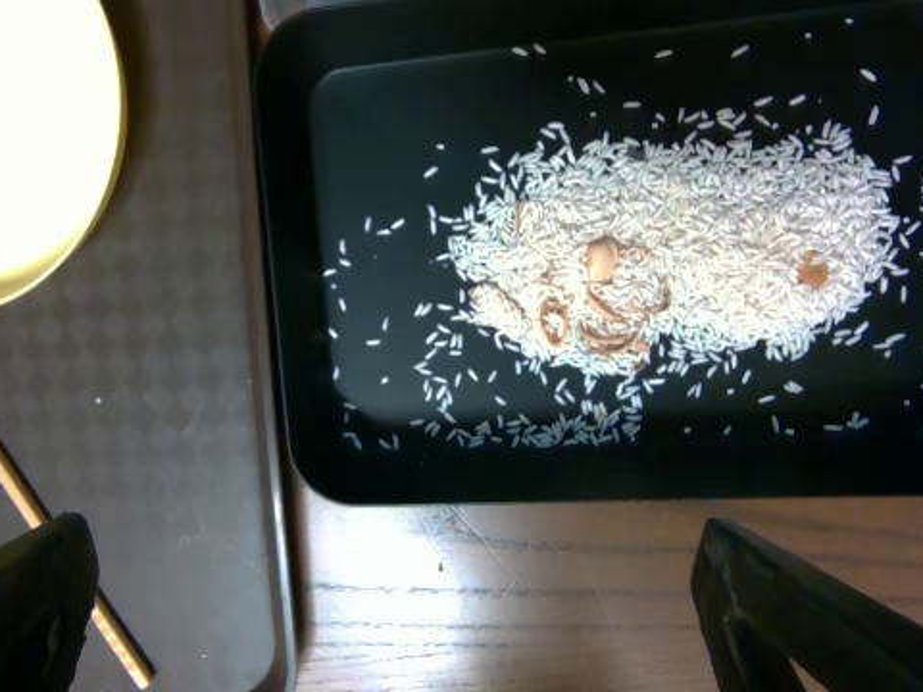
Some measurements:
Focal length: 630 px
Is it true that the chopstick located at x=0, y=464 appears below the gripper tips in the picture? No.
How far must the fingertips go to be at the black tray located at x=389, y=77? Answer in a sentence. The black tray located at x=389, y=77 is located 0.22 m from the end effector's fingertips.
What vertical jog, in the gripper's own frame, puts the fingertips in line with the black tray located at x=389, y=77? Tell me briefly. It's 0.06 m up in the gripper's frame.
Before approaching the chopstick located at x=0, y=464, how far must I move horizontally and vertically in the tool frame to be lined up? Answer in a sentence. It's 0.19 m left and 0.11 m down in the gripper's frame.
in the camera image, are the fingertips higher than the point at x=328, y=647 Yes.
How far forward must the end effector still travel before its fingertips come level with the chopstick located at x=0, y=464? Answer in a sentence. The gripper's remaining advance to be level with the chopstick located at x=0, y=464 is 0.18 m.
